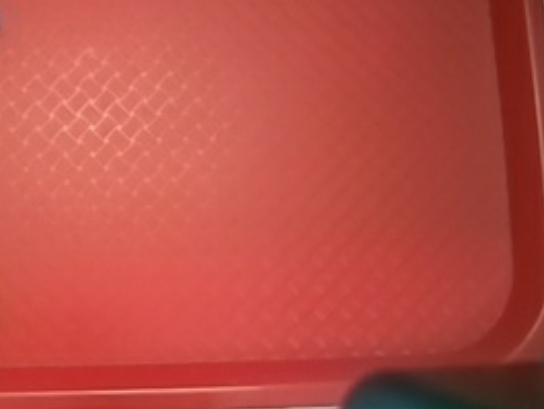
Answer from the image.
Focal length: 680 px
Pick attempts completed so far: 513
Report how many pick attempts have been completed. 513 pick attempts have been completed so far.
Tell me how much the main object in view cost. Can't tell from the photo.
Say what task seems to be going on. Unclear; the visible part of the tray is empty.
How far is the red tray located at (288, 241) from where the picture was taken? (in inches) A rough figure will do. 12 in.
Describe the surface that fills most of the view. A red tray with a woven-look texture.
